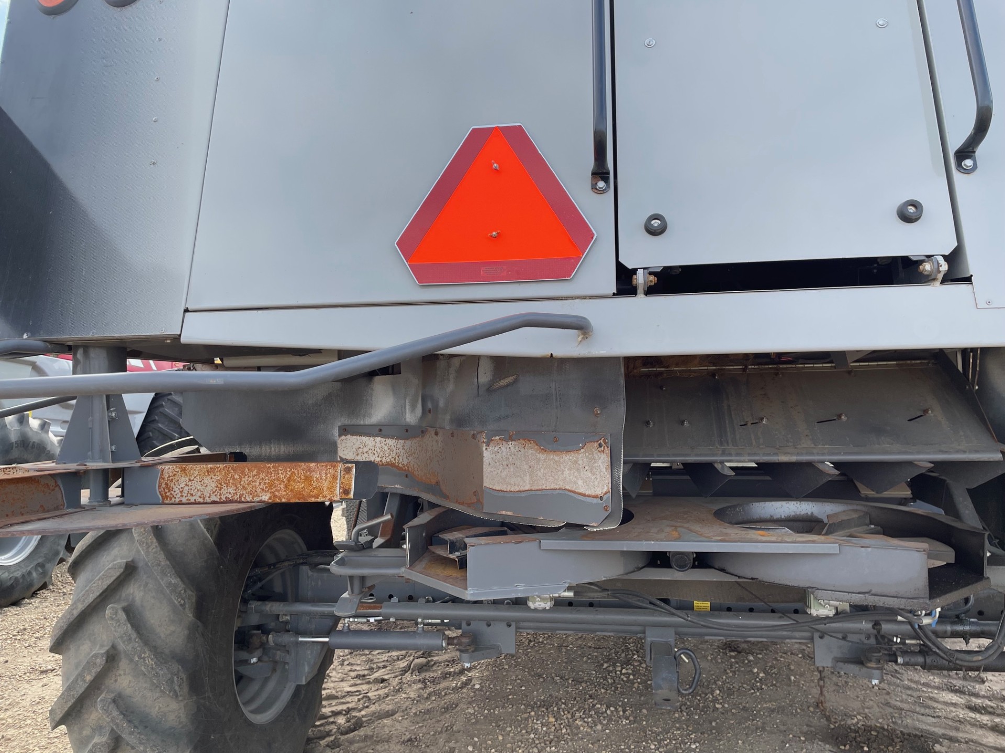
Prompt: What is the direct line distance between the wheel rim at (x=276, y=683) and the black metal bracket at (x=668, y=668)?
Response: approx. 1.26 m

Prompt: Work out how far the orange reflective triangle at (x=494, y=215) is from the camera's viewpoint.
Response: approx. 1.49 m

Prompt: How far back from the lens is the black metal bracket at (x=668, y=668)?
Response: approx. 1.99 m

Prompt: Estimate the camera's range to the wheel rim at (x=276, y=683).
Response: approx. 2.32 m

Prompt: Based on this photo, what's the distance between the orange reflective triangle at (x=494, y=215) and the spot at pixel (x=686, y=22)?
Response: approx. 0.56 m

Prompt: Which of the spot at pixel (x=334, y=434) and the spot at pixel (x=294, y=304) is at the front, depth-wise?
Response: the spot at pixel (x=294, y=304)

Prompt: Tell me if the spot at pixel (x=679, y=569) is beyond 0.8 m from the camera.
Response: yes

